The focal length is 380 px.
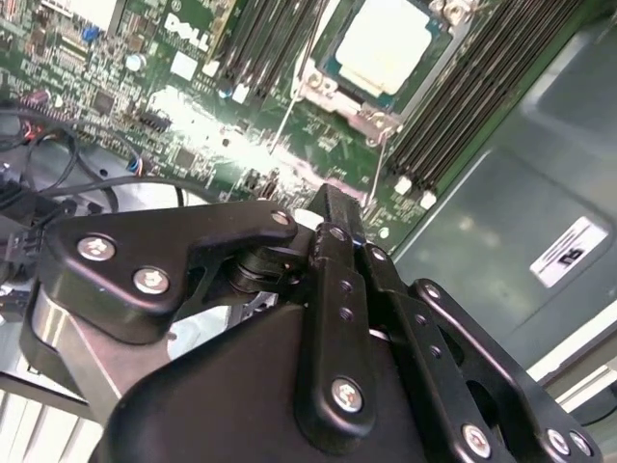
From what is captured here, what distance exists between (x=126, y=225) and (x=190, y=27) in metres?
0.18

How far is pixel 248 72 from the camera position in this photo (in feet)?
0.74

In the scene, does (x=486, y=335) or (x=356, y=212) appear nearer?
(x=486, y=335)

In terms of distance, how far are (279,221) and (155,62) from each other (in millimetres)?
170

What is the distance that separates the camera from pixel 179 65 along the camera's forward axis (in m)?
0.23

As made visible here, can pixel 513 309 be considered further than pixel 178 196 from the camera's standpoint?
No

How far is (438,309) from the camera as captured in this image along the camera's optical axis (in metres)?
0.11

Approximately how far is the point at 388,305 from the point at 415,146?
6.84 inches

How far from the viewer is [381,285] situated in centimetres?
11.1

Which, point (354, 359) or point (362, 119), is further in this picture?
point (362, 119)

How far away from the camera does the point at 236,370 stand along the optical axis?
65mm

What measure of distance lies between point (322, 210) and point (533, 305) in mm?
99

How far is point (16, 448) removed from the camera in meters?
0.40

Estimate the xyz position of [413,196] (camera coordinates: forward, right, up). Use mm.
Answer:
(249, 69, 22)

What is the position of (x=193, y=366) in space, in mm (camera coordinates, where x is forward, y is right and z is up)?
(62, -19, -22)

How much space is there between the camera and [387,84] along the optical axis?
0.23m

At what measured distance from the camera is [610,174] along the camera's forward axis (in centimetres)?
15.9

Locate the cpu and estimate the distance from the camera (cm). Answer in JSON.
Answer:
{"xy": [390, 43], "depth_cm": 21.6}
